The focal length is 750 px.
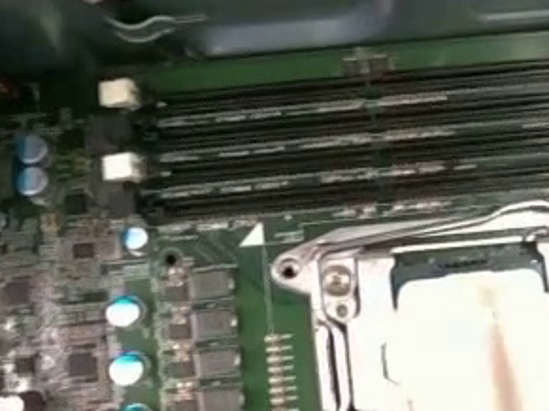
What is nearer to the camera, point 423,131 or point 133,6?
point 133,6

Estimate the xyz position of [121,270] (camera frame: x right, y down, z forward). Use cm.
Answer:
(-4.2, 1.8, 20.9)

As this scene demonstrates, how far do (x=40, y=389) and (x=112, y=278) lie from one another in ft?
0.12

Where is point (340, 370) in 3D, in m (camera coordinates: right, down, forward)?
(0.018, 0.044, 0.199)

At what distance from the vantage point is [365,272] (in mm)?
202

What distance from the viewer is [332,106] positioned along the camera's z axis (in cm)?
21.6

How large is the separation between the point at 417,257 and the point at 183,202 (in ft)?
0.22

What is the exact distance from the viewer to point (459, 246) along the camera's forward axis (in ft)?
0.67

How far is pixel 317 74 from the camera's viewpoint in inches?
8.60

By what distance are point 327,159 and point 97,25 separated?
7.2 cm

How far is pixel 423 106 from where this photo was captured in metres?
0.21

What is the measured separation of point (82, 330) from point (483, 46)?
0.461 ft

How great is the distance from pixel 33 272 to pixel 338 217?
8.7 centimetres

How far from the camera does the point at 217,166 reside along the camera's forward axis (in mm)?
211

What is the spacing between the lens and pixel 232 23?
20.9cm

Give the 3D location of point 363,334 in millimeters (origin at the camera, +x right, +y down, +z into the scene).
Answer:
(24, 34, 199)

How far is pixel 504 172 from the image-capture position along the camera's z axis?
20.9 centimetres

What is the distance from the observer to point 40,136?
0.21 metres

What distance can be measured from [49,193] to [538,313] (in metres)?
0.14

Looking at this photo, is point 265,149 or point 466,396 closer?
point 466,396
